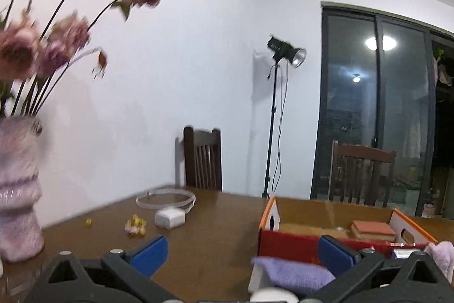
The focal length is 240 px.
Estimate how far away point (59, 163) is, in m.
0.429
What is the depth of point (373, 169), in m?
1.565
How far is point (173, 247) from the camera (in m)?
0.424
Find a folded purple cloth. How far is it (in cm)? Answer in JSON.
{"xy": [295, 273], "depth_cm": 28.4}
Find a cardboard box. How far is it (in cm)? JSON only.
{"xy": [289, 243], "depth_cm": 35.4}
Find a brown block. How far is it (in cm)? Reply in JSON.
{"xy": [372, 230], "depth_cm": 47.2}
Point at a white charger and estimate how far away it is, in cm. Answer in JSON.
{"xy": [170, 218], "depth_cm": 49.3}
